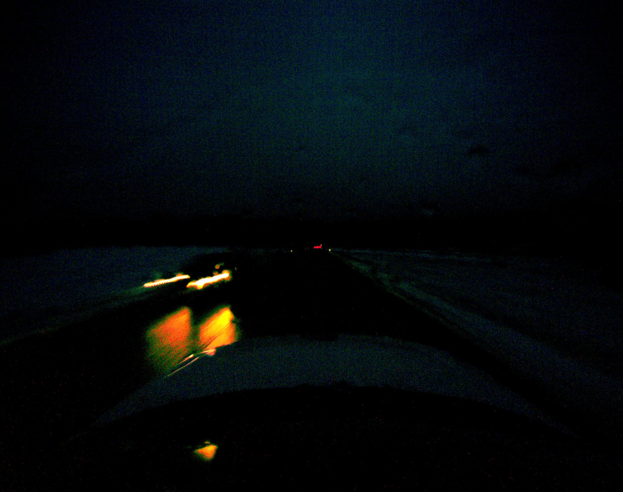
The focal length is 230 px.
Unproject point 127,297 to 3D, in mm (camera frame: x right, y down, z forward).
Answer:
(-7459, 2069, 9257)

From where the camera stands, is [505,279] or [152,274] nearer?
[152,274]

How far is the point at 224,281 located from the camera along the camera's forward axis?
26.7ft

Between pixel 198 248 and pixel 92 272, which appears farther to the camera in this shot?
pixel 92 272

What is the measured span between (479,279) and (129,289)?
20859 mm

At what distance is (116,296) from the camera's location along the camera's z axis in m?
9.07

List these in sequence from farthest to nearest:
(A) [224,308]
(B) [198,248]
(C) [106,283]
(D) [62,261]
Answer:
1. (D) [62,261]
2. (C) [106,283]
3. (B) [198,248]
4. (A) [224,308]

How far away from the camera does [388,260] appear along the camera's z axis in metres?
35.1

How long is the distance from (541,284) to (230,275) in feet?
64.6

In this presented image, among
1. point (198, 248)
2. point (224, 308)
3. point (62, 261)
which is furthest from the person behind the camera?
point (62, 261)

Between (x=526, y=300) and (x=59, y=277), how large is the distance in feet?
68.9

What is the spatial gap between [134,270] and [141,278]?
297 cm

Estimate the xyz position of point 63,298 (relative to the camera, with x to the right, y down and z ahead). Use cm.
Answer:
(-898, 187, 830)

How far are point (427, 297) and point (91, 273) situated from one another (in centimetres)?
1645

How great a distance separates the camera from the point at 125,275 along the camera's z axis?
41.5 feet

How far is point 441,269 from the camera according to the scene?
76.4 feet

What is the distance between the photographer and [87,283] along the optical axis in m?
10.2

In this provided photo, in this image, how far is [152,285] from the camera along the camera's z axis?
11.2 meters

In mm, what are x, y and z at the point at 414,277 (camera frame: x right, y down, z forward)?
(6346, 2052, 14942)

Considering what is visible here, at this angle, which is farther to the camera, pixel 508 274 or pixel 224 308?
pixel 508 274

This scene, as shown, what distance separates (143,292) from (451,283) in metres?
15.6

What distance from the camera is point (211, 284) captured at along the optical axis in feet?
26.1

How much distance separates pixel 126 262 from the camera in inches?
772
